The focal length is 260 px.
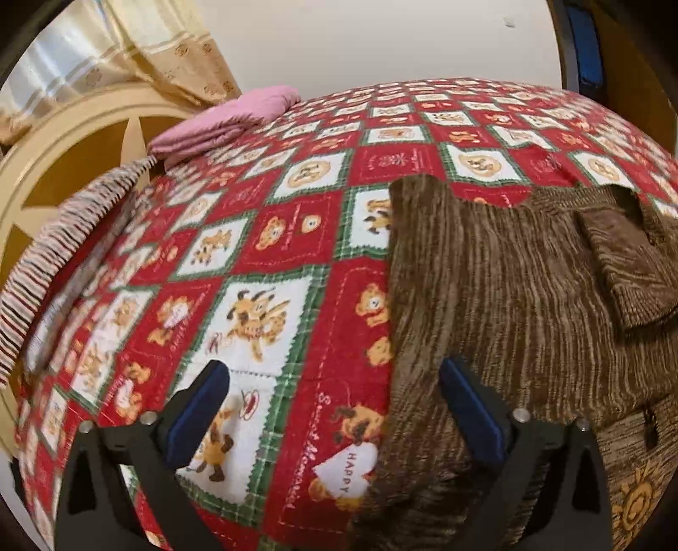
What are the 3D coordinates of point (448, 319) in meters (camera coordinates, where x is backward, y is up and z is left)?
(-0.119, -0.015, -0.058)

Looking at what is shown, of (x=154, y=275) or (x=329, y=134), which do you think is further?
(x=329, y=134)

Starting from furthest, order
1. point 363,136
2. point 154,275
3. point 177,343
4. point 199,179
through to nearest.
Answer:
point 199,179, point 363,136, point 154,275, point 177,343

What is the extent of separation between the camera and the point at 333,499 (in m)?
0.08

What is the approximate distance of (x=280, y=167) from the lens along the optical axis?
331 millimetres

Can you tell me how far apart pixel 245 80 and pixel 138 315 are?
1.80 m

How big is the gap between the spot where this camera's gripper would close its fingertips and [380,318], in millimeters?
33

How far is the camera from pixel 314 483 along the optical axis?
8.9cm

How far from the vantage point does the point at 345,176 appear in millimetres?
250

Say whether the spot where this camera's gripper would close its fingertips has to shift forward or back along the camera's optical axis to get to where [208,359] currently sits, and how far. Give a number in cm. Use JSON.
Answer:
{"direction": "forward", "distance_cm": 2.2}

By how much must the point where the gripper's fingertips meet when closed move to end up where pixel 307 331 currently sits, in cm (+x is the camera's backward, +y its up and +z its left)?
(-1.4, 1.1, 1.3)

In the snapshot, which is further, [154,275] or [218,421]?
[154,275]

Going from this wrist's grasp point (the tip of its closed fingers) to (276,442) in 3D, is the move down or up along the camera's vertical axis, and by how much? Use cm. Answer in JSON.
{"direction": "down", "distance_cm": 3.8}

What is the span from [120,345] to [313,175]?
0.904 feet

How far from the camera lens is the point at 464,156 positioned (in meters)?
0.23

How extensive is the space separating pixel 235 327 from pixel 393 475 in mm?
131

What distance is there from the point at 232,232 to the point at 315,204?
9.3 cm

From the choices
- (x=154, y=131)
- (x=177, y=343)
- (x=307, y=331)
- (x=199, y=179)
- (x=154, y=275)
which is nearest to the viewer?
(x=307, y=331)

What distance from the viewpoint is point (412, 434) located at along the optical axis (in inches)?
3.44

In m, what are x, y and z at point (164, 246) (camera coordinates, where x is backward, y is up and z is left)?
(-0.302, 0.060, 0.232)

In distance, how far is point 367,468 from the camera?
89mm

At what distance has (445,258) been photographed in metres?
0.14

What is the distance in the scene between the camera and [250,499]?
0.09 meters

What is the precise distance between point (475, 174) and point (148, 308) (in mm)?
352

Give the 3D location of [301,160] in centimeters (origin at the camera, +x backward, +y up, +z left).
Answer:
(-31.9, 17.5, 4.1)

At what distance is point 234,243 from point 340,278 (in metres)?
0.13

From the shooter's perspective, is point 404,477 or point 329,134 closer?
point 404,477
